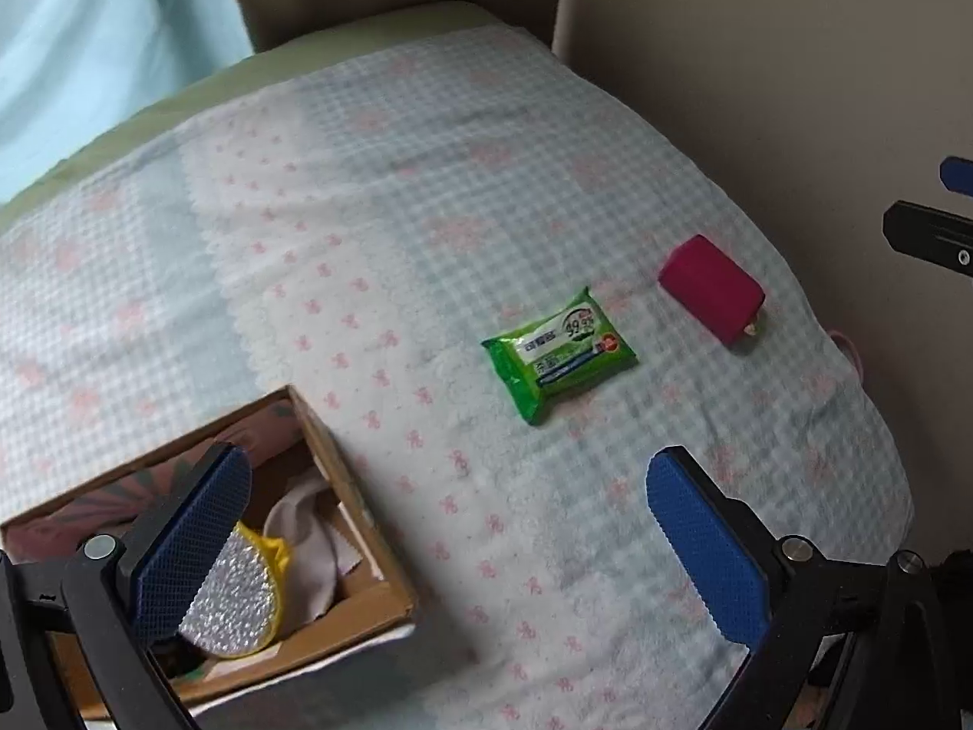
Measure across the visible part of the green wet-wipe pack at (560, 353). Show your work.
True size ≈ 6.7 cm
Edges: (541, 319), (579, 387)
Size in pixels = √((579 - 541)² + (387 - 319)²) = 78 px
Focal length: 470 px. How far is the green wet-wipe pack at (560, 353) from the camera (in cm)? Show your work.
Distance from the camera = focal length · true size / size in pixels = 470 · 6.7 / 78 = 40.4 cm
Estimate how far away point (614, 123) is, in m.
0.534
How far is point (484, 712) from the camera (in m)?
0.269
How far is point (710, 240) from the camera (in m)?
0.464
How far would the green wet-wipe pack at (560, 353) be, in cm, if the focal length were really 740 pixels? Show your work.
Distance from the camera = focal length · true size / size in pixels = 740 · 6.7 / 78 = 63.6 cm
